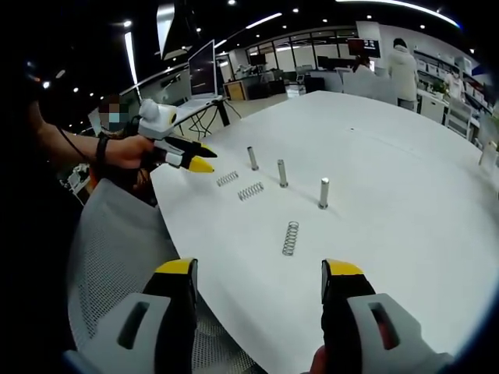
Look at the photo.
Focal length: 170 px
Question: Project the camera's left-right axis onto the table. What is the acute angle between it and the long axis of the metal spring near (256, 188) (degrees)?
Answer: 24°

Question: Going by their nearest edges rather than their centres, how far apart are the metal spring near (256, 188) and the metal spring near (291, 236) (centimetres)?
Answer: 10.2 centimetres

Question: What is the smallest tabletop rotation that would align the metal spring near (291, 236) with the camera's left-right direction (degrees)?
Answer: 70°

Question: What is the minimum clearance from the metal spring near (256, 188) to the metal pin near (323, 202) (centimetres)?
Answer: 11.9 centimetres

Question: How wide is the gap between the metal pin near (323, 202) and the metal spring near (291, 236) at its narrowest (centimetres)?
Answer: 4.9 centimetres

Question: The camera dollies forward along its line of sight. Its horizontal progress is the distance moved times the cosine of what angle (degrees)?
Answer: 39°

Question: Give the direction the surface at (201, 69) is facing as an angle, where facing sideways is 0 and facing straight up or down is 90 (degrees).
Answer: 12°

